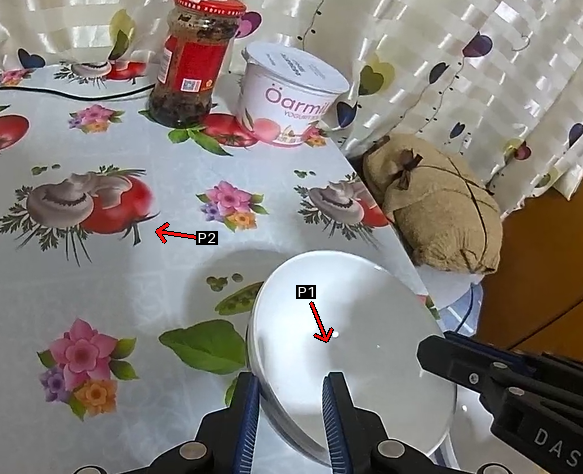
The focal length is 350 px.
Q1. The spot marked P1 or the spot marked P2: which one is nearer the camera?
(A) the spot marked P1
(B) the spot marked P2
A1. (A) the spot marked P1

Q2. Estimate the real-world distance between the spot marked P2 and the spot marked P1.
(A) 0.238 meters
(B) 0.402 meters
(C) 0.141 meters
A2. (C) 0.141 meters

